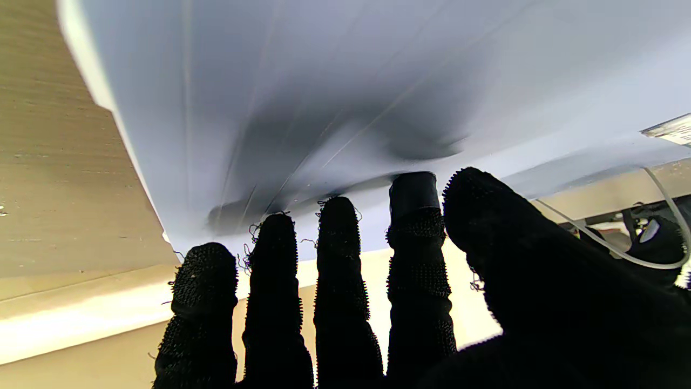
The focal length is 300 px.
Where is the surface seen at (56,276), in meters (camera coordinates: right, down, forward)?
(-0.367, 0.106, 0.376)

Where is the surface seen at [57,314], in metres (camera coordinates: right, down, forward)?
(-0.364, 0.154, 0.372)

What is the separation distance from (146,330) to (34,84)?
1.457ft

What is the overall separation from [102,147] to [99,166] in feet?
0.060

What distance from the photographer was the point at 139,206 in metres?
0.169

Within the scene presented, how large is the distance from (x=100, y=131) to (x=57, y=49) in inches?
1.45

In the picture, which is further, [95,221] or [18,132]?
[95,221]

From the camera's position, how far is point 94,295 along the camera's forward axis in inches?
15.47

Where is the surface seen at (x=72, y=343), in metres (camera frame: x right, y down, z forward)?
(-0.341, 0.190, 0.369)

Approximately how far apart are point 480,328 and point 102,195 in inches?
28.56

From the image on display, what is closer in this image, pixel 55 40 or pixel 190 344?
pixel 55 40

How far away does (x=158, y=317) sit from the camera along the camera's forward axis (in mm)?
411

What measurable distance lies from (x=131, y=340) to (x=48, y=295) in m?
0.118

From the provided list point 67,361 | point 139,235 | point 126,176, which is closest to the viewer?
point 126,176

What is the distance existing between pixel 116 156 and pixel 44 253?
0.708 feet

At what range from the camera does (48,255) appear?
25.2 cm

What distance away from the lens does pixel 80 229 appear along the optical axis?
195mm

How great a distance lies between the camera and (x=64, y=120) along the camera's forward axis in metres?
0.088

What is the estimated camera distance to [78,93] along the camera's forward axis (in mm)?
78

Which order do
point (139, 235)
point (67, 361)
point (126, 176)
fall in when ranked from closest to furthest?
point (126, 176) → point (139, 235) → point (67, 361)

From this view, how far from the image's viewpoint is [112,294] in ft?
1.315

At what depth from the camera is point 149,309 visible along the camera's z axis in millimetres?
411

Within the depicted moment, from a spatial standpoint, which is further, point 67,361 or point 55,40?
point 67,361
